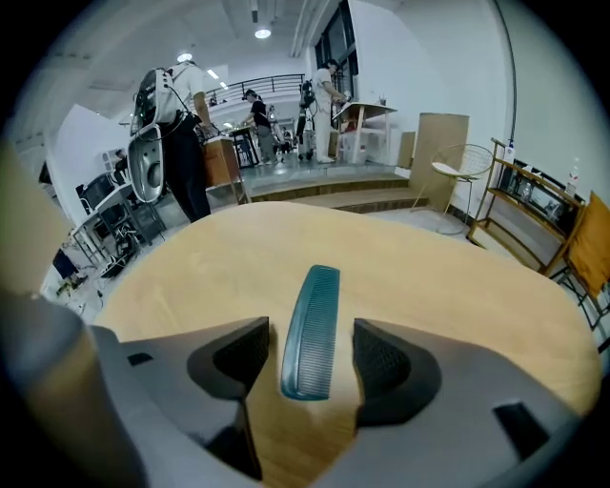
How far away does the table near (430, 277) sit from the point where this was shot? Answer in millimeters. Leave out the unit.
131
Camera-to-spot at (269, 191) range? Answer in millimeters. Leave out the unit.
1305
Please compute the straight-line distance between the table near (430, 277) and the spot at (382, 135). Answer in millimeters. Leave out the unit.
2238
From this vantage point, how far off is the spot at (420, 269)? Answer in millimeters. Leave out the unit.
137
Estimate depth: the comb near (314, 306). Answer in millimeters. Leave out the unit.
103
